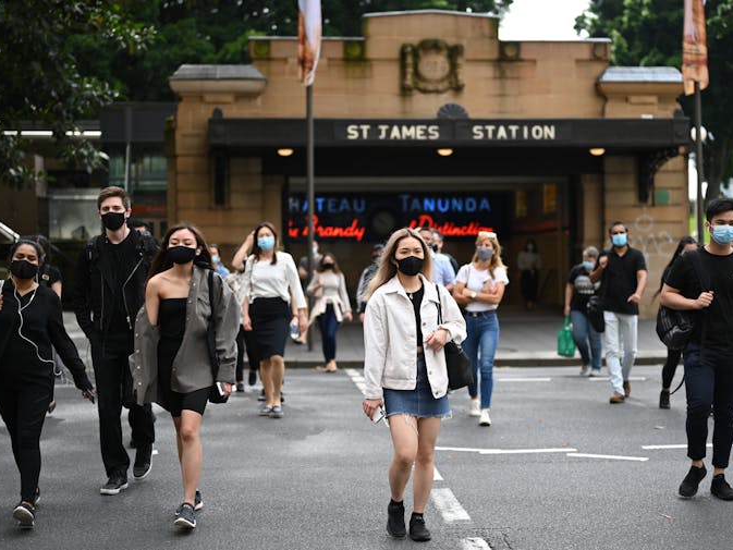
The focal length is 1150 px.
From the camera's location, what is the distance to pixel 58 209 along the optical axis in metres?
33.3

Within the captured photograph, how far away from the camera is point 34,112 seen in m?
16.9

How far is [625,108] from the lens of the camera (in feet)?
75.0

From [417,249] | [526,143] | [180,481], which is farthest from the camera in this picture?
[526,143]

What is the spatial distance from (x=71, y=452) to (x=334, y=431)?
2229 mm

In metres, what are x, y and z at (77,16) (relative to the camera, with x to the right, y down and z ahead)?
(-3.97, -3.55, 15.86)

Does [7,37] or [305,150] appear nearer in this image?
[7,37]

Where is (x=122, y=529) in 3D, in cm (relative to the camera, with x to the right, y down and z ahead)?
(-135, 141, 636)

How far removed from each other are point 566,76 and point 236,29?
20.1m

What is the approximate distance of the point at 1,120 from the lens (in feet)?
54.2

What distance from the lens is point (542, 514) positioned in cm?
659

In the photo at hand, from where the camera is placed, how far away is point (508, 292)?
32424mm

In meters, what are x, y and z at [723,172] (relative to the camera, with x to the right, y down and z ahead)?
(17.20, -4.93, 55.14)

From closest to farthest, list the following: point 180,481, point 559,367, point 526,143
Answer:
point 180,481 < point 559,367 < point 526,143

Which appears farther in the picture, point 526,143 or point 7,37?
point 526,143

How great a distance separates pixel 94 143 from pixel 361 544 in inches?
1169

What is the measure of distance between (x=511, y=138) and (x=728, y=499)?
14594 millimetres

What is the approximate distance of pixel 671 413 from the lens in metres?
11.0

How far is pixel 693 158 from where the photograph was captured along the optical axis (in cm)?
6541

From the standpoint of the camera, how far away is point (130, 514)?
674 cm

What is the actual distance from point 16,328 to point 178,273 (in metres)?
1.05

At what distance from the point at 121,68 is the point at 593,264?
2907 centimetres

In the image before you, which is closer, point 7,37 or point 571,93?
point 7,37
